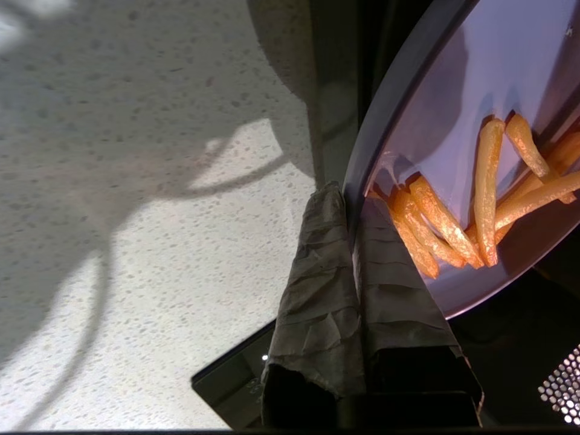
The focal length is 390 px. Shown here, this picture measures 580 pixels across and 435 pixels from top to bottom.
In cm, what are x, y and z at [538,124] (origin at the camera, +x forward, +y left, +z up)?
(17.1, -11.1, 4.2)

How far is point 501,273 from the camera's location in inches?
8.78

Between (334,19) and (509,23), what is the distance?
0.203ft

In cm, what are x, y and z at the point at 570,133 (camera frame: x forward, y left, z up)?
(18.3, -13.5, 4.0)

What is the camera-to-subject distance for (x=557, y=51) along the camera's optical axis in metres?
0.145

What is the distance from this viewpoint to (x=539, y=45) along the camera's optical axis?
0.139 meters

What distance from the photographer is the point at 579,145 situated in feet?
0.603

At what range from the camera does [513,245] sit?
22.2 centimetres

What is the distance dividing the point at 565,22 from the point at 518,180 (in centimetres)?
7.4

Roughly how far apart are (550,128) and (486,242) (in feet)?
0.198

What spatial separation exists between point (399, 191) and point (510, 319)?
0.149 metres

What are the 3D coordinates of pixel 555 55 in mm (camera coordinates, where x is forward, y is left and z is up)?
(146, -102, 62)

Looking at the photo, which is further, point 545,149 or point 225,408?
point 225,408

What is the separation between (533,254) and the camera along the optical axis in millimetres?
226

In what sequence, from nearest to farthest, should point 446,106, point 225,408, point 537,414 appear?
point 446,106
point 537,414
point 225,408

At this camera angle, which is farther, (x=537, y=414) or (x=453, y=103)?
(x=537, y=414)

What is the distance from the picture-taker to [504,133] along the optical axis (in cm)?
16.4

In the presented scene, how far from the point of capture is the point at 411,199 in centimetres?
15.6

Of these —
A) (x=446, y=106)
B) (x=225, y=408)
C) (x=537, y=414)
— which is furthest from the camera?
(x=225, y=408)

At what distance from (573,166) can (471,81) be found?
0.331 ft

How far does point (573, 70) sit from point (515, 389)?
17.0cm

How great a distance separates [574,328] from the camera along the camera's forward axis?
0.230 meters
